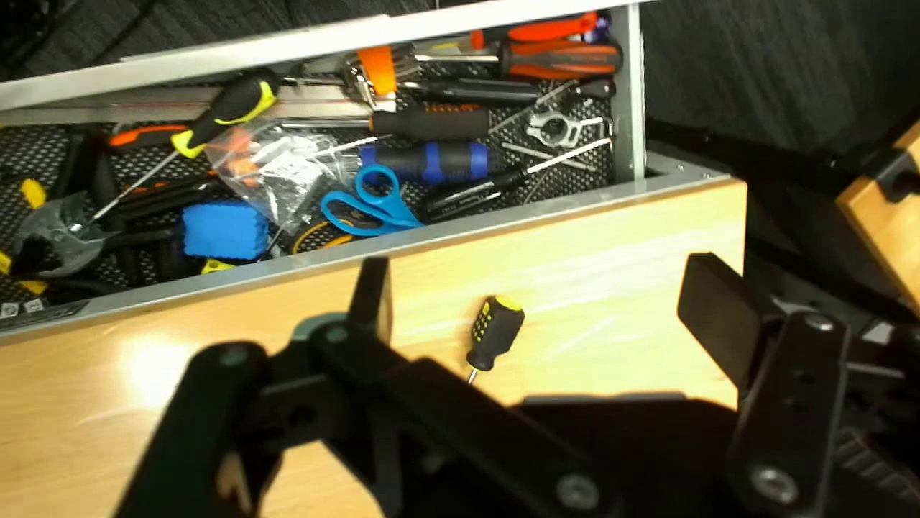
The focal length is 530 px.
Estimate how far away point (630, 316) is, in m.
0.44
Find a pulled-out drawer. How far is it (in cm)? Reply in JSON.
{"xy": [634, 101], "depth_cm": 48.2}
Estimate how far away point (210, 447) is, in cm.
7.8
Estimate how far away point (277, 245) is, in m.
0.51
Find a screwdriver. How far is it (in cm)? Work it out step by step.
Pixel: (496, 332)
Opposite edges: (470, 333), (509, 350)
Span in pixels = √((509 - 470)² + (350 - 333)²) = 43 px
Real span ≈ 3.4 cm
Depth = focal length · real span / span in pixels = 530 · 3.4 / 43 = 41.9 cm
